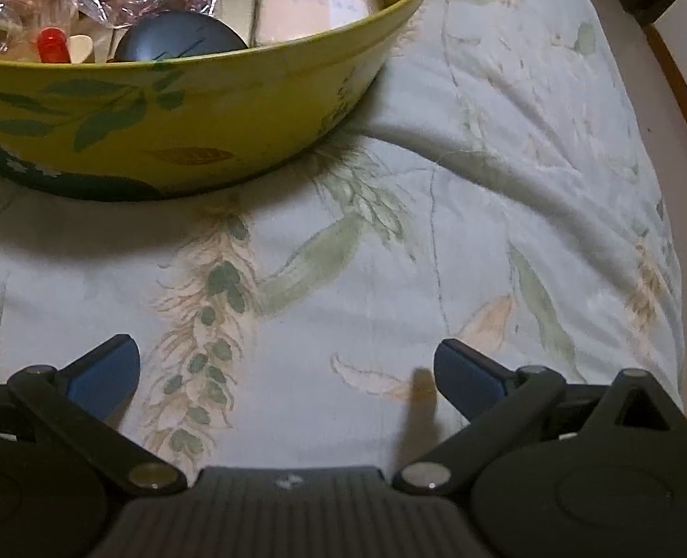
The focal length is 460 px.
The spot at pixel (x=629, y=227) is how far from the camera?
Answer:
Estimated at 246 millimeters.
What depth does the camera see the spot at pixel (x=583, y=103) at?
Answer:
Close to 260 millimeters.
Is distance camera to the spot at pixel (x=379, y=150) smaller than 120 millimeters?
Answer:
no
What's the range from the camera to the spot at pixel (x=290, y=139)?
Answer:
Looks like 173 millimeters.
